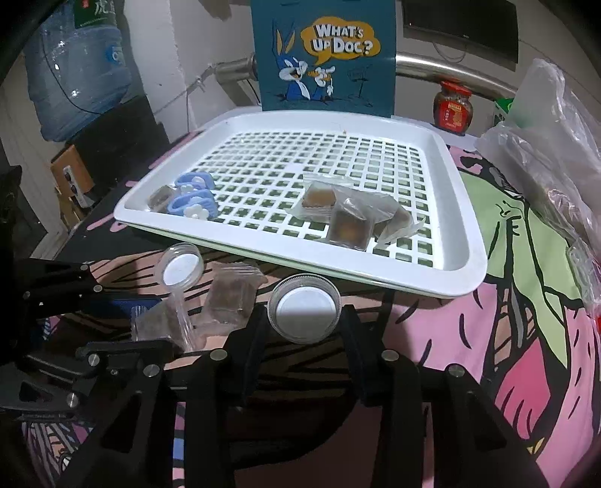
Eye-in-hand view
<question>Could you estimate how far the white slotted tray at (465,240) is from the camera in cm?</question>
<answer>11.9 cm</answer>
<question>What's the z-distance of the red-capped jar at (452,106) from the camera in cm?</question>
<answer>29.8 cm</answer>
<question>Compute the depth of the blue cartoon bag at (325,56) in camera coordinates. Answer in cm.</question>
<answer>30.1 cm</answer>
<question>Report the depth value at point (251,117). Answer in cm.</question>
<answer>31.1 cm</answer>
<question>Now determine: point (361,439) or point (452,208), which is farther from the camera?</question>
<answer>Point (452,208)</answer>
